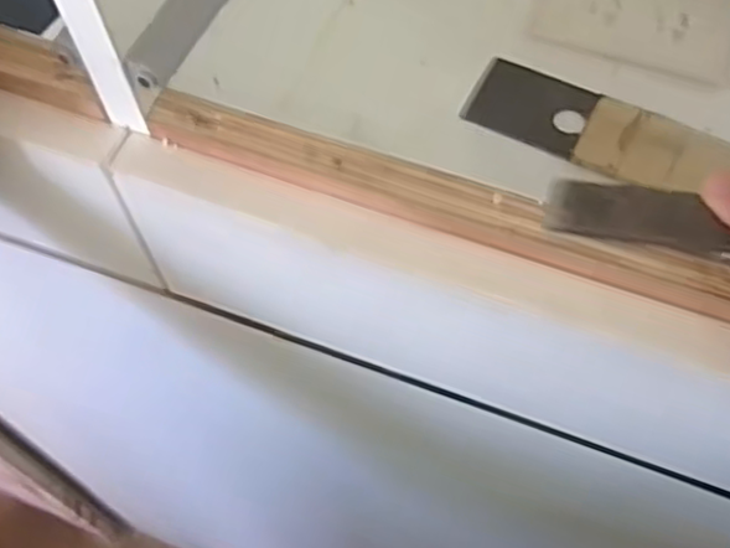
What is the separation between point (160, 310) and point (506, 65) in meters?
0.791

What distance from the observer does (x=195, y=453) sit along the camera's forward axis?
122.6 cm

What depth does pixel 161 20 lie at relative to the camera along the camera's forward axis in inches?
12.28

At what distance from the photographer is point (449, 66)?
46.4cm

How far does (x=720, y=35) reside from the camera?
46.9 centimetres

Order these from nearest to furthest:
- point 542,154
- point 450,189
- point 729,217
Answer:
1. point 729,217
2. point 450,189
3. point 542,154

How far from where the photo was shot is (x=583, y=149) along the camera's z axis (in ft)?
1.400

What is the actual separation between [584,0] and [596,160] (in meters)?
0.121

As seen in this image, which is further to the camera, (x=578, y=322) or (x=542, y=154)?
(x=542, y=154)

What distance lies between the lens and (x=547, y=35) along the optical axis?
473mm

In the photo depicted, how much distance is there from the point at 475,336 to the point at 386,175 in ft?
0.257

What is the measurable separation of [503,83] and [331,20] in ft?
0.362

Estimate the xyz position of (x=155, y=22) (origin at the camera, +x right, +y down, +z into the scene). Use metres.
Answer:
(-0.080, -0.096, 0.310)

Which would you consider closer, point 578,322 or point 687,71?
point 578,322

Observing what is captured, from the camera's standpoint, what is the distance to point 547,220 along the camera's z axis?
29.2cm

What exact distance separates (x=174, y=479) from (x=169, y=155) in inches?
40.00

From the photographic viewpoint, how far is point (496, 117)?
17.47 inches

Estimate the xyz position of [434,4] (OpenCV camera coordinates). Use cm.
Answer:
(4.3, -16.6, 49.7)

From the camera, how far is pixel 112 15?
0.287 meters

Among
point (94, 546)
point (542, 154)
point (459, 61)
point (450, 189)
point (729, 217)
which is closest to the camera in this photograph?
point (729, 217)

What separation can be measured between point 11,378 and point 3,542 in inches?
19.69

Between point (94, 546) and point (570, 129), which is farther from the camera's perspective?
point (94, 546)

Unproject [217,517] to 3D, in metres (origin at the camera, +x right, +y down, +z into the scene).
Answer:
(-0.238, 0.394, 1.267)
